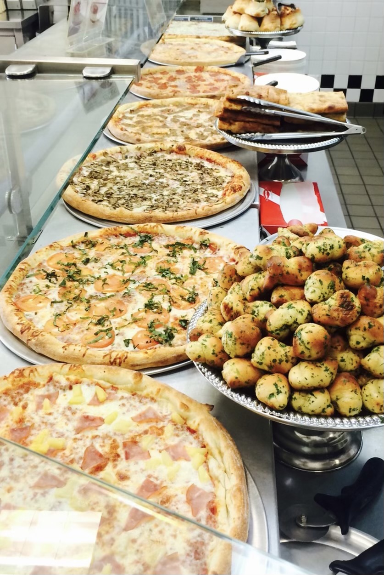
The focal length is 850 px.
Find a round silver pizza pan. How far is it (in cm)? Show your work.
Position in the image: (193, 223)
Opposite edges: (69, 213), (253, 202)
Size in pixels = sqrt((253 - 69)**2 + (213 - 202)**2) = 184 px
True size ~ 41.7 cm
Distance = focal length * true size / size in pixels = 850 * 41.7 / 184 = 192.6 cm
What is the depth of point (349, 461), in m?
1.51
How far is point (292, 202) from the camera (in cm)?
207.8
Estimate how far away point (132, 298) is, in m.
1.67
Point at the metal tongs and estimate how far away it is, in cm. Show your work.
Position in the image: (297, 115)
Opposite edges: (242, 108), (363, 133)
Size in pixels = sqrt((363 - 242)**2 + (133 - 108)**2) = 124 px
True size ~ 29.1 cm
Distance = focal length * true size / size in pixels = 850 * 29.1 / 124 = 199.5 cm
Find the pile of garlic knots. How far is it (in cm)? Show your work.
Position in the image: (300, 323)
Opposite edges: (190, 336), (383, 311)
Size in pixels = sqrt((383 - 190)**2 + (336 - 311)**2) = 195 px
True size ~ 30.8 cm
Distance = focal length * true size / size in pixels = 850 * 30.8 / 195 = 134.3 cm
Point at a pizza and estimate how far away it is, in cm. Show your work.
Position in the image: (156, 183)
Opposite edges: (66, 188), (249, 180)
Size in pixels = sqrt((249 - 66)**2 + (188 - 180)**2) = 183 px
True size ~ 44.1 cm
Distance = focal length * true size / size in pixels = 850 * 44.1 / 183 = 204.8 cm
